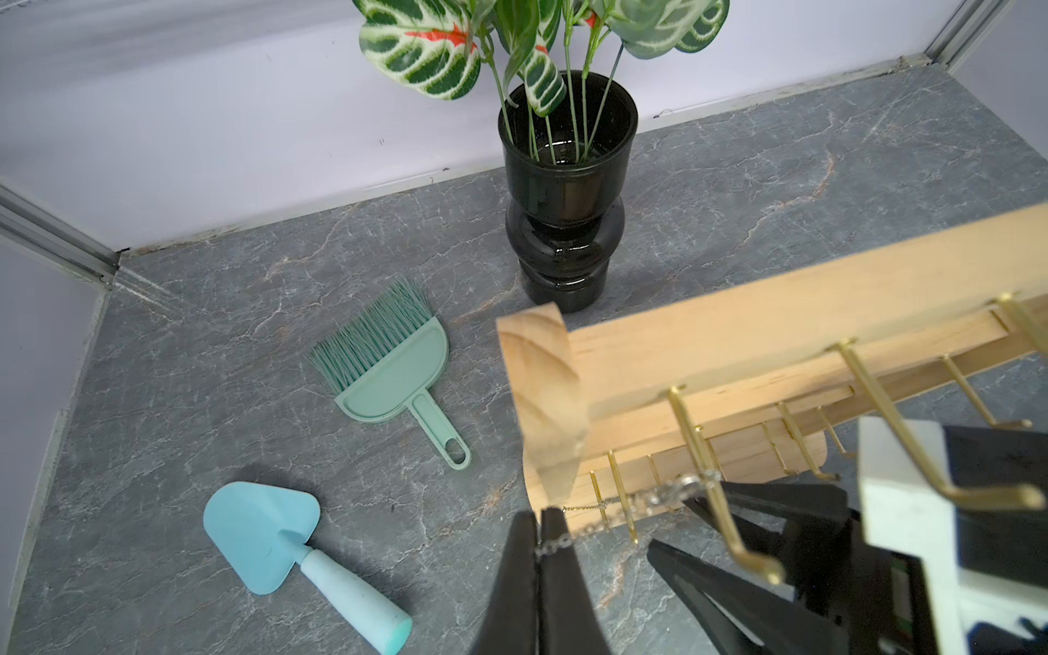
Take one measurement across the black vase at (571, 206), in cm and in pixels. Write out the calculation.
Real size ≈ 17.6 cm
Edges: (566, 98), (576, 310)
Size in the image = √((576 - 566)² + (310 - 98)²) = 212 px
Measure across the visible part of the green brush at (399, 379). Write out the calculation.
Real size ≈ 18.4 cm
Edges: (360, 315), (455, 468)
Size in the image = √((455 - 360)² + (468 - 315)²) = 180 px
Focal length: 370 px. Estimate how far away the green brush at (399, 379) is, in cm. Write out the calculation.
Distance from the camera = focal length · real size / size in the image = 370 · 18.4 / 180 = 37.8 cm
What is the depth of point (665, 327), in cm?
8.1
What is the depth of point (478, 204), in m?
0.457
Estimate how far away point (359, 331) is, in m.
0.387
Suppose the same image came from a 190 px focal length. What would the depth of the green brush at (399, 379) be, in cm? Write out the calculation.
Distance from the camera = focal length · real size / size in the image = 190 · 18.4 / 180 = 19.4 cm
